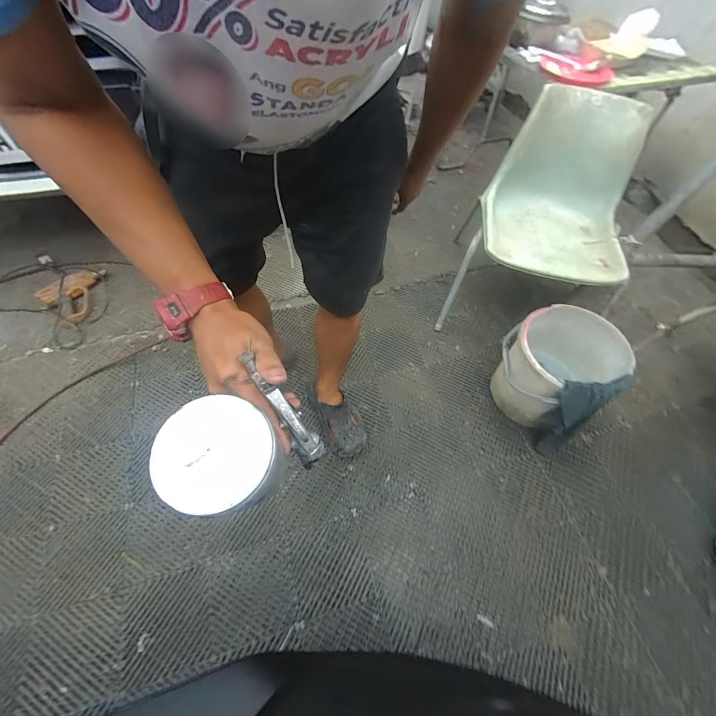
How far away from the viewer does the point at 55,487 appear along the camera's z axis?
0.942m

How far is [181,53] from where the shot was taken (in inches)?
9.20

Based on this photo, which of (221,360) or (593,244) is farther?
(593,244)

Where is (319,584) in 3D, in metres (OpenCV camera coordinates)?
(-0.098, 0.584, 0.849)

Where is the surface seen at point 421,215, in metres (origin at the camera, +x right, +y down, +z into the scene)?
(0.314, -0.703, 1.630)

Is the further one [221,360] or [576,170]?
[576,170]

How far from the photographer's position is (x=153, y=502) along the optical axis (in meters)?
0.941

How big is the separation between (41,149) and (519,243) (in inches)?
45.71

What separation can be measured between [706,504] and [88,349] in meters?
2.045

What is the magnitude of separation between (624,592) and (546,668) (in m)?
0.288

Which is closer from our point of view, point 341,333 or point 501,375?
point 341,333

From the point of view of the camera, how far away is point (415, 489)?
98.5cm

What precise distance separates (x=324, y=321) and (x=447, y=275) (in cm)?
82.8

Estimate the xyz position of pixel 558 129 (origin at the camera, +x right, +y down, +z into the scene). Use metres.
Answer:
(0.675, -0.769, 1.108)

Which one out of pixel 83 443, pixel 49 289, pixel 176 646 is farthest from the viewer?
pixel 49 289

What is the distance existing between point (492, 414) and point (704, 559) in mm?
649

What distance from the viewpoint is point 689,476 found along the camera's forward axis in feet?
3.349

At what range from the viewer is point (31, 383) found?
1107 millimetres

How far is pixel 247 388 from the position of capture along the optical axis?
0.324 metres

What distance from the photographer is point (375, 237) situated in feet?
2.076

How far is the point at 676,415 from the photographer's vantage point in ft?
3.661

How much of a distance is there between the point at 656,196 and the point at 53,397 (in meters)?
2.768

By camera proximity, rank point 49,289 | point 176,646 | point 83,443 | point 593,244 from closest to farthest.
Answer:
point 176,646
point 83,443
point 593,244
point 49,289
